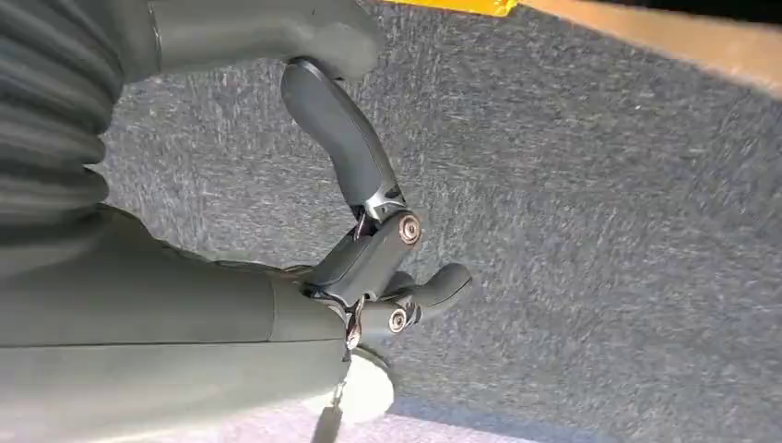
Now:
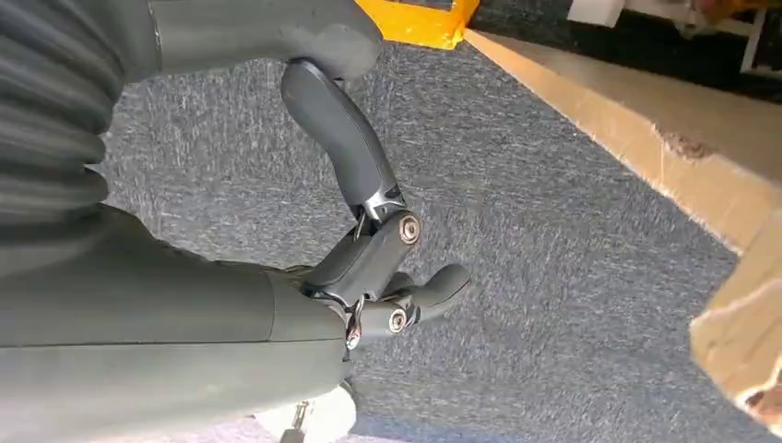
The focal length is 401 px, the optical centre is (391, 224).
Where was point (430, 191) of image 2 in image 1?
[476, 170]
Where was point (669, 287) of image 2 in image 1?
[736, 274]
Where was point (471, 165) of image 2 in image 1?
[521, 142]
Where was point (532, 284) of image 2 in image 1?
[581, 269]
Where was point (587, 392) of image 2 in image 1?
[635, 382]
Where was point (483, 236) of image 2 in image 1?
[530, 218]
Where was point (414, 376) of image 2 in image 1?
[453, 359]
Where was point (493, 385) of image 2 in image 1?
[535, 371]
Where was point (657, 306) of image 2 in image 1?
[720, 295]
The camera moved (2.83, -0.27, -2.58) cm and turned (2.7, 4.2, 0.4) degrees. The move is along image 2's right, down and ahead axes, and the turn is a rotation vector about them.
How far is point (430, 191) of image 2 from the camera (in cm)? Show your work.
Same point in image 1: (476, 170)
Lens distortion: small
Corrected for the turn = (476, 170) rotated by (-2.7, -4.2, -0.4) degrees = (445, 189)
Disparity in x = 445 − 430 = 15 px
Pixels from centre = 445 − 391 = 54 px
Depth = (focal length × move right − pixels from centre × move ahead) / disparity = (401 × 2.83 − 54 × (-2.58)) / 15 = (1134.83 − (-139.32)) / 15 = 1274.15 / 15 = 84.9 cm
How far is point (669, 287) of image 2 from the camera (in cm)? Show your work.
Same point in image 1: (736, 274)
Lens distortion: small
Corrected for the turn = (736, 274) rotated by (-2.7, -4.2, -0.4) degrees = (690, 288)
Disparity in x = 690 − 669 = 21 px
Pixels from centre = 690 − 391 = 299 px
Depth = (focal length × move right − pixels from centre × move ahead) / disparity = (401 × 2.83 − 299 × (-2.58)) / 21 = (1134.83 − (-771.42)) / 21 = 1906.25 / 21 = 90.8 cm
